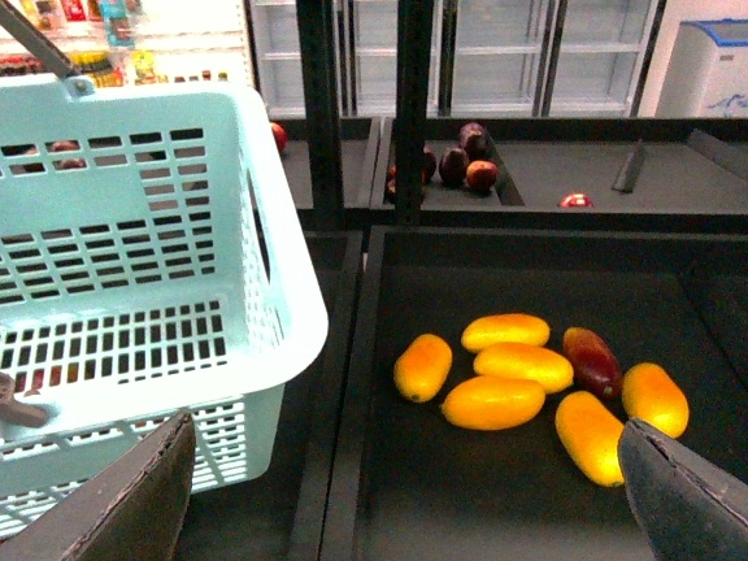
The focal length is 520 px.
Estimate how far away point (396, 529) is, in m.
0.507
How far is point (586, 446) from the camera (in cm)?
54.1
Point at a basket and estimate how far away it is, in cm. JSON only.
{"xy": [117, 261], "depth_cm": 45.3}
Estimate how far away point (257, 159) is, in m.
0.332
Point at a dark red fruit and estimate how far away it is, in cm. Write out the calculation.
Location: (594, 360)
Opposite edges: (574, 371), (613, 355)
Size in the image = √((613 − 574)² + (371 − 355)²) = 42 px
Actual size ≈ 5.2 cm
Distance = focal length × actual size / size in the image = 520 × 5.2 / 42 = 64.4 cm
